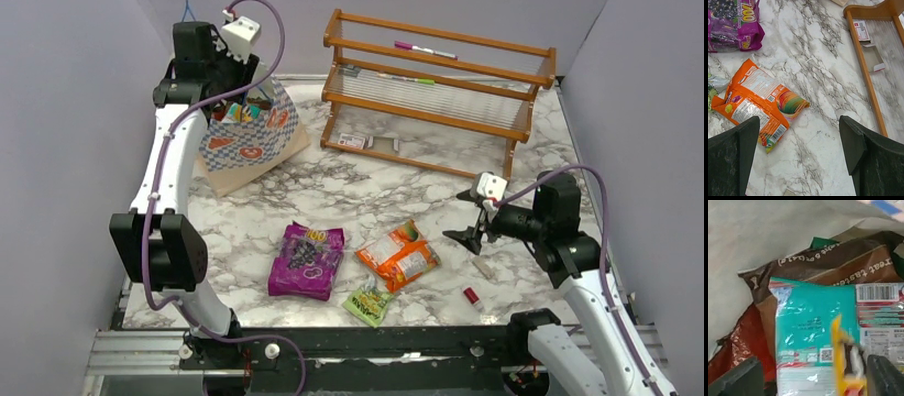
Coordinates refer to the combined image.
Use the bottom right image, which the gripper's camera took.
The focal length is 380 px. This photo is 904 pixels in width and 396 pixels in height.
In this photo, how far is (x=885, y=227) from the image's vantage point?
0.36 meters

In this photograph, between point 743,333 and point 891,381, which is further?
point 743,333

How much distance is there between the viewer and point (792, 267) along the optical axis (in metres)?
0.36

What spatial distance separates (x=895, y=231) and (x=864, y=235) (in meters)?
0.03

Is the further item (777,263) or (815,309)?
(777,263)

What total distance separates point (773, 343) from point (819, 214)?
126 mm

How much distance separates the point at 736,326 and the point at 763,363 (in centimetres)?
4.5

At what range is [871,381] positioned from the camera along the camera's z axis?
0.434 ft

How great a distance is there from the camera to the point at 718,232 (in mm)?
327

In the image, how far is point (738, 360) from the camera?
35.8cm

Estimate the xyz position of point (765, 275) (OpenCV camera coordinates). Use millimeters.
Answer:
(-38, -21, 368)

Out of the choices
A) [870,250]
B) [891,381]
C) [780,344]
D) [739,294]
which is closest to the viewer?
[891,381]

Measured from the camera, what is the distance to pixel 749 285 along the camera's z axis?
14.71 inches

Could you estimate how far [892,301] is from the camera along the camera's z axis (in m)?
0.32

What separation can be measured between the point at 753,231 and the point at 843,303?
0.10m

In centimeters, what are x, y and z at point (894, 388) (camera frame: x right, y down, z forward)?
(2.5, 2.5, 10.2)

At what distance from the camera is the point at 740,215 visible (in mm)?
323
